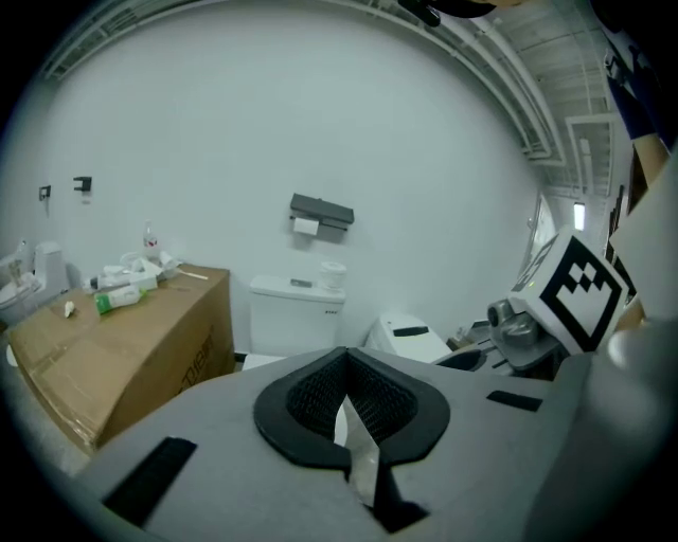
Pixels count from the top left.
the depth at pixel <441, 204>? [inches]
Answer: Approx. 33.9 inches
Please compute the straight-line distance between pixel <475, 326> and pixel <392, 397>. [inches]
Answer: Approx. 79.4 inches
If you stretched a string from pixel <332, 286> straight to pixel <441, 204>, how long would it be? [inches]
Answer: Approx. 33.2 inches
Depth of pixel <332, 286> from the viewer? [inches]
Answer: Approx. 23.1 inches
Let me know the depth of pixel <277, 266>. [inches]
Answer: Approx. 30.4 inches
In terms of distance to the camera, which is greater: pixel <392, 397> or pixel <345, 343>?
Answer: Pixel <345, 343>
